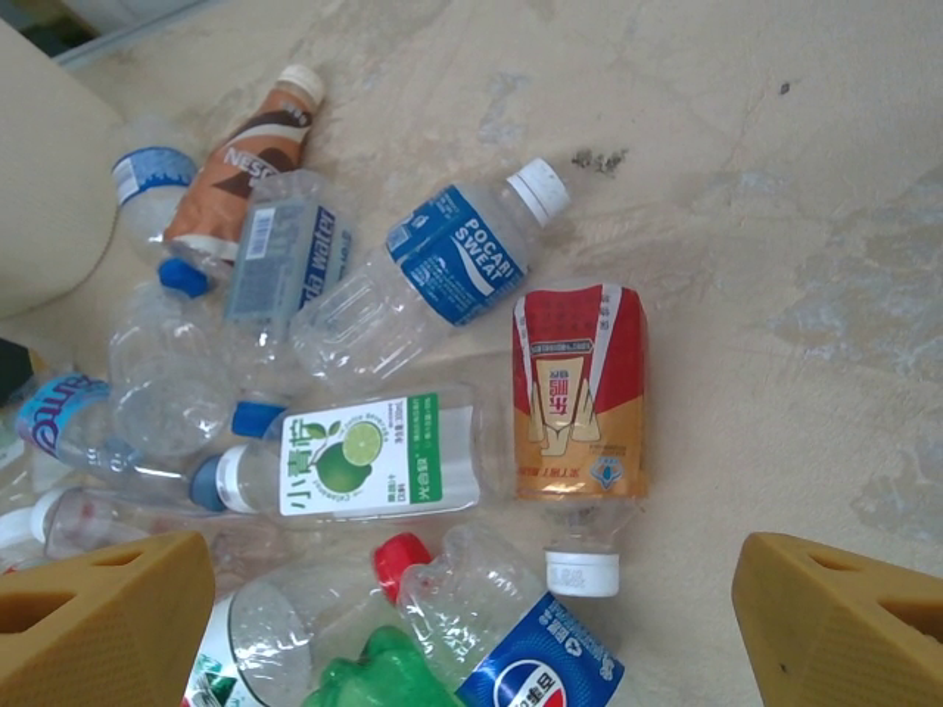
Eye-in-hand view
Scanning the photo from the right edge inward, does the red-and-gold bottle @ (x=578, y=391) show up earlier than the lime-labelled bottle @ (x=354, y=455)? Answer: Yes.
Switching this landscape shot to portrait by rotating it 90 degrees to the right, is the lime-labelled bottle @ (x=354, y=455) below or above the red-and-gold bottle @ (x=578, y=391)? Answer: Above.
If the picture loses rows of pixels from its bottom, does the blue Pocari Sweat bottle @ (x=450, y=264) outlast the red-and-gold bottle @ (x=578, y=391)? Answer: Yes.
